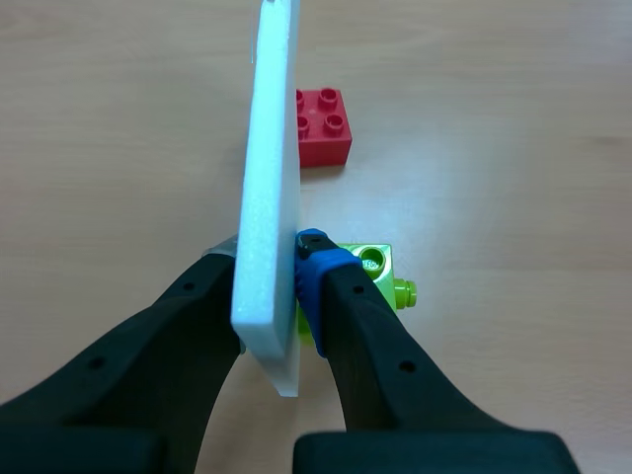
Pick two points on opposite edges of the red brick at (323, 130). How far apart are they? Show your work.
Real size ~ 3.7 cm
Edges: (322, 88), (325, 166)
Size in pixels = sqrt((325 - 322)**2 + (166 - 88)**2) = 78 px
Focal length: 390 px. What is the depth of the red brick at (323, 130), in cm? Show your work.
Depth = focal length * real size / size in pixels = 390 * 3.7 / 78 = 18.5 cm
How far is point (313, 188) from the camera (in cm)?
19.5
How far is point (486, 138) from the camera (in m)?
0.218
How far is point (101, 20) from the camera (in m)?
0.235
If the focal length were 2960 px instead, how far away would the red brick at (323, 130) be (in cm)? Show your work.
Depth = focal length * real size / size in pixels = 2960 * 3.7 / 78 = 140.4 cm
